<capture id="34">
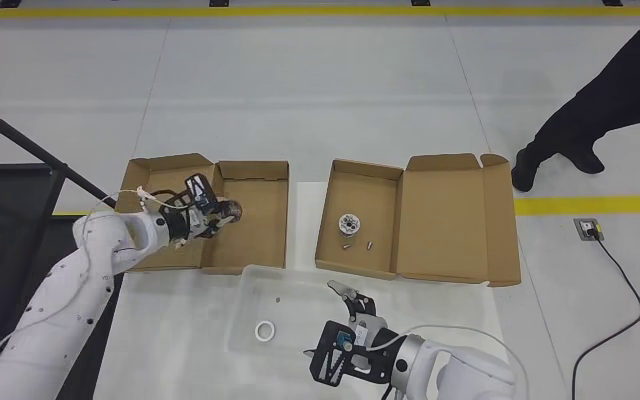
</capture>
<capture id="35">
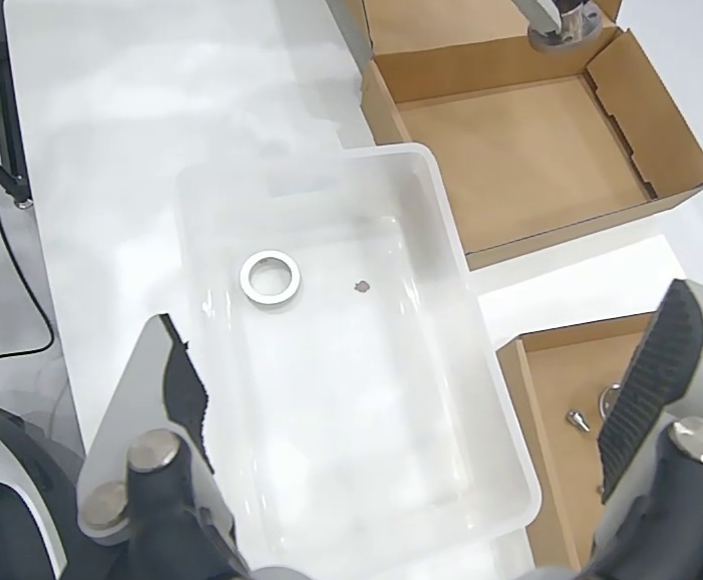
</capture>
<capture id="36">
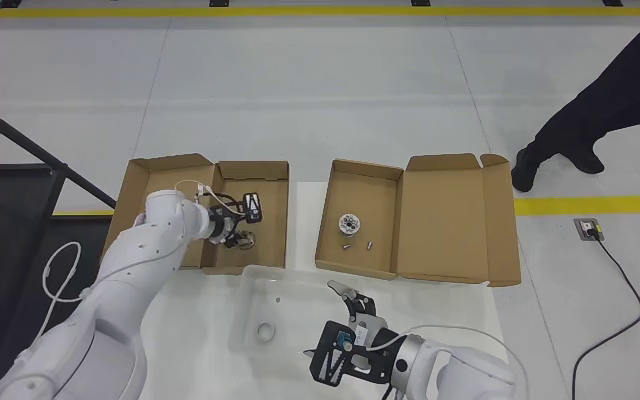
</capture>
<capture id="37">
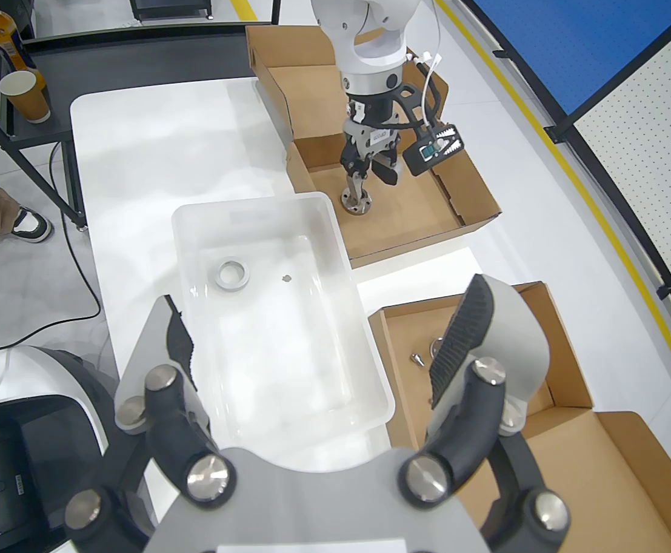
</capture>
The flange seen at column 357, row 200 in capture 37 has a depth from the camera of forty-eight centimetres.
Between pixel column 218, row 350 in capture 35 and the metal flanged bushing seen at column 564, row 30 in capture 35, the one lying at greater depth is pixel column 218, row 350 in capture 35.
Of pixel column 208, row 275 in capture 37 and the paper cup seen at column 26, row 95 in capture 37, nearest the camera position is pixel column 208, row 275 in capture 37.
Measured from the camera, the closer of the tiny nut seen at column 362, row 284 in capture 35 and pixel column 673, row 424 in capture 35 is pixel column 673, row 424 in capture 35.
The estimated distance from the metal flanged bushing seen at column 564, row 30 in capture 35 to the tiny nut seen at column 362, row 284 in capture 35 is twenty-seven centimetres.
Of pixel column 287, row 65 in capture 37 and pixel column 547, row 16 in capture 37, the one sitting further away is pixel column 547, row 16 in capture 37.
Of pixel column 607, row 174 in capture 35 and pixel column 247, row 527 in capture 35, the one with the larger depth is pixel column 607, row 174 in capture 35.
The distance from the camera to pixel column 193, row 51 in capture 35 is forty-nine centimetres.
